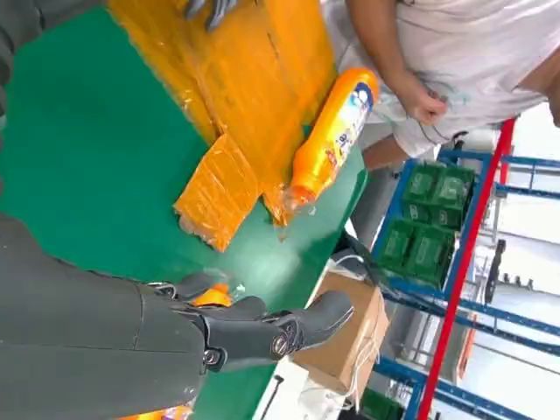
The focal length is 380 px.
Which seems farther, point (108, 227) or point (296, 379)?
point (296, 379)

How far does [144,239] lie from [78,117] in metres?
0.151

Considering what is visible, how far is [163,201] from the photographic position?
437mm

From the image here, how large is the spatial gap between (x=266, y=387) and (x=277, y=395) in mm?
38

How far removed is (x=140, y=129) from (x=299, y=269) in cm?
46.2

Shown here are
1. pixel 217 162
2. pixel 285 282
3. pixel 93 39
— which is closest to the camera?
pixel 93 39

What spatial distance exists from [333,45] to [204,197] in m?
0.410

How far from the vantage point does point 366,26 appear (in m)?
0.649

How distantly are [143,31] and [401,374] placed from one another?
93.12 inches

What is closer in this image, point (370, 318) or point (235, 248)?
point (235, 248)

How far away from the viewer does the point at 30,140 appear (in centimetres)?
30.4

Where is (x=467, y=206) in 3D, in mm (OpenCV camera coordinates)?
(1275, -20, 2644)

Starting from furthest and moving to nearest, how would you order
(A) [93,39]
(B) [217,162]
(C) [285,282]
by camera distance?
1. (C) [285,282]
2. (B) [217,162]
3. (A) [93,39]

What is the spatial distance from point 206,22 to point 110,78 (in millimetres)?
145

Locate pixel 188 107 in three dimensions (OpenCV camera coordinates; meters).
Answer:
(-0.108, -0.121, 0.440)

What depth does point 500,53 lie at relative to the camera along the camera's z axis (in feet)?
2.026

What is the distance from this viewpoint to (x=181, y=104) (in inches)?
16.98

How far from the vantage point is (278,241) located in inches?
26.50

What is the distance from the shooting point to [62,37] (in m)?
0.310

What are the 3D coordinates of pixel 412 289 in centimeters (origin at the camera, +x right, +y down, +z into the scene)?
(84.5, 50.9, 246.4)

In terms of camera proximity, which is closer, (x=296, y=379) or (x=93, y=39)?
(x=93, y=39)

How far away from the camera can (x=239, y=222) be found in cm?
54.7

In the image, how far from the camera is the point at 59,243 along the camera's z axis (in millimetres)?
341
